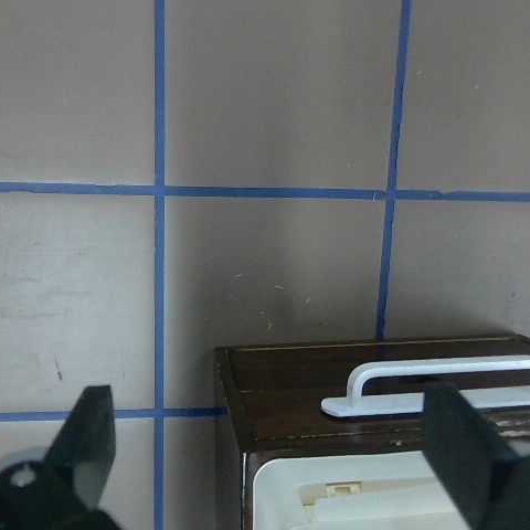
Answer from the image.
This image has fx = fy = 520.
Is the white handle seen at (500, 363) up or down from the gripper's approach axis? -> Down.
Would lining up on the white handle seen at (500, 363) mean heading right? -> Yes.
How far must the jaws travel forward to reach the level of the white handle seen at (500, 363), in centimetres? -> 24.3 cm.
